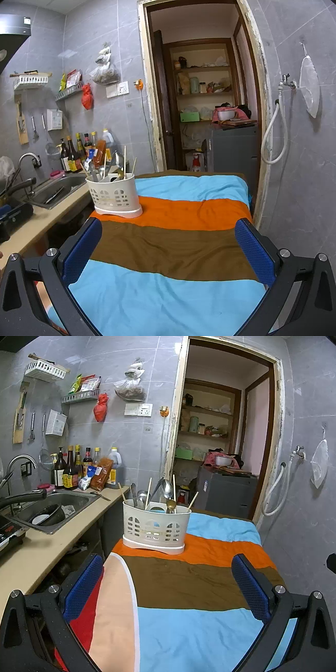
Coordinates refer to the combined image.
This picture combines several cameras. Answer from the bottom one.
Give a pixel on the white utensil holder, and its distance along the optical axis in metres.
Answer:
(156, 527), 0.411 metres

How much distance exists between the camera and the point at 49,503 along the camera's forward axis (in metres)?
0.72

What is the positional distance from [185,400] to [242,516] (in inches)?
67.14

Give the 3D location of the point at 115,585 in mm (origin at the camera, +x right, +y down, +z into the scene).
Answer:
(-115, 179, 301)

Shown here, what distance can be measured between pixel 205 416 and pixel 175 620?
2.38 metres

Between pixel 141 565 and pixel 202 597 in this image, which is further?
pixel 141 565

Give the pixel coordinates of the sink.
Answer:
(61, 506)

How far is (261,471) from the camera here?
40.73 inches

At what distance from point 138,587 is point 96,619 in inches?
4.77

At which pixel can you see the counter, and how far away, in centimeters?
(43, 553), 32.8 centimeters

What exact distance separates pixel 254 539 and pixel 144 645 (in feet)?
1.85

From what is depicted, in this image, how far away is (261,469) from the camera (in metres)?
1.03

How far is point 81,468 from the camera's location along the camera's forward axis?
906mm

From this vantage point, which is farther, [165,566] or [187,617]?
[165,566]

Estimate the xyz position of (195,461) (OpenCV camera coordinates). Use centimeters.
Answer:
(38.6, -60.2, 215.8)

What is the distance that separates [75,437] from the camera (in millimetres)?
912

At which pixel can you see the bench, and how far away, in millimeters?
(190,584), 334 millimeters

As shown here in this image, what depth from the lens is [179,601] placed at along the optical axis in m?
0.28

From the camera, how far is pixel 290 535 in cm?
76.9

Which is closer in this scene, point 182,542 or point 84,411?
point 182,542

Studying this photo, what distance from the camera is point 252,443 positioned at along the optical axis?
1550mm
